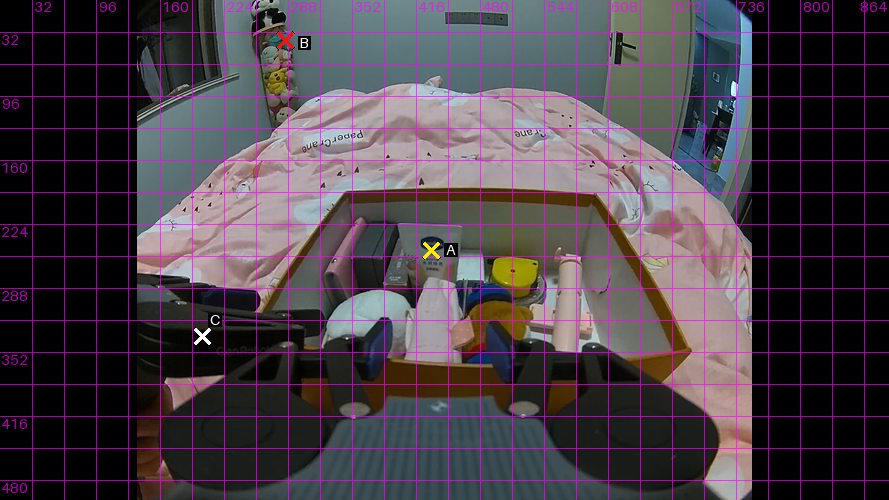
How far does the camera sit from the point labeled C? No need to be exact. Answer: 0.08 m.
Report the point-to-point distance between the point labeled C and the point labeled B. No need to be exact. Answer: They're about 2.49 m apart.
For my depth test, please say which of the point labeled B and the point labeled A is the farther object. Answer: The point labeled B is the more distant one.
